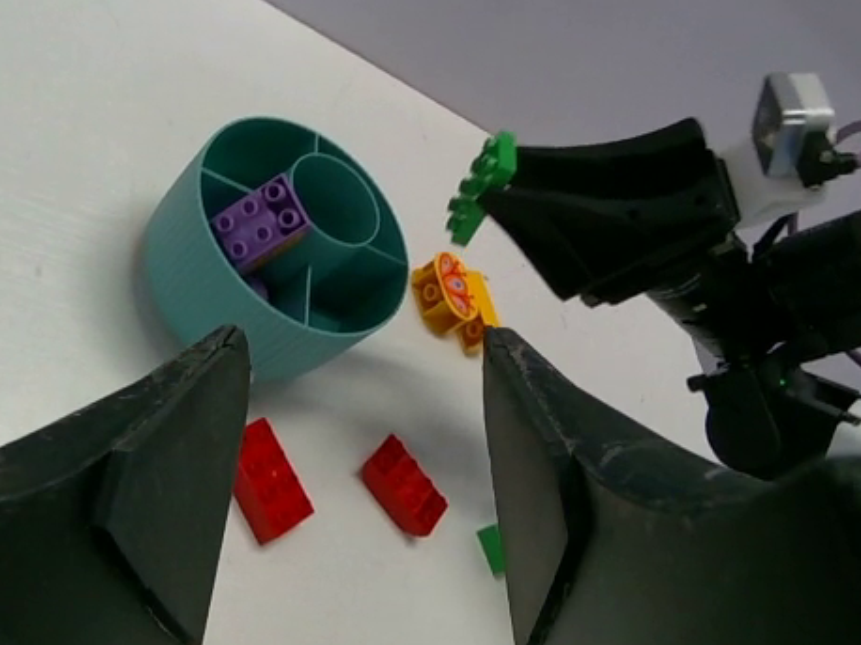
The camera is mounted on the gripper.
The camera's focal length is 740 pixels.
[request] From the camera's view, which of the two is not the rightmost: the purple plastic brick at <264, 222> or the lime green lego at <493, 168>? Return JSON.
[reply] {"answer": "the purple plastic brick"}
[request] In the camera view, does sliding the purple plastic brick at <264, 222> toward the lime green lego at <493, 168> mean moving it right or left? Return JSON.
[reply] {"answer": "right"}
